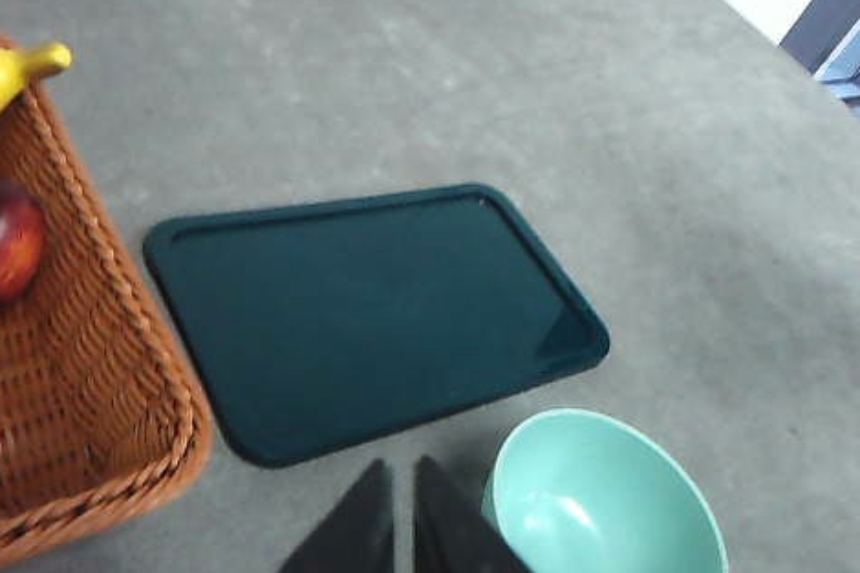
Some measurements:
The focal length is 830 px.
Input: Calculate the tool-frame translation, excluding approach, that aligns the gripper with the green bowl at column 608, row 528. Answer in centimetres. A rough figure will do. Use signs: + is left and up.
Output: [-10, -20]
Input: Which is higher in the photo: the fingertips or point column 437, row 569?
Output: the fingertips
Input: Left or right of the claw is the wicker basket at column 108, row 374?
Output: left
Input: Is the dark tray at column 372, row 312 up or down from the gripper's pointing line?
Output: down
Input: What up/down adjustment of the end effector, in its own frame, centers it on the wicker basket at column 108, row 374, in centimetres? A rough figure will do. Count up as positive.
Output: -9
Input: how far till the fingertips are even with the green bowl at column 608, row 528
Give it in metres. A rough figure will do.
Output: 0.26
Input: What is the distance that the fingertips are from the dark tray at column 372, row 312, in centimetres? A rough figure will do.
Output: 37
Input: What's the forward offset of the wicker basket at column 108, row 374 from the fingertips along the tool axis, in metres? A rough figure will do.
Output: 0.22
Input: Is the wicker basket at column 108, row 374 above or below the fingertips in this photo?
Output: above
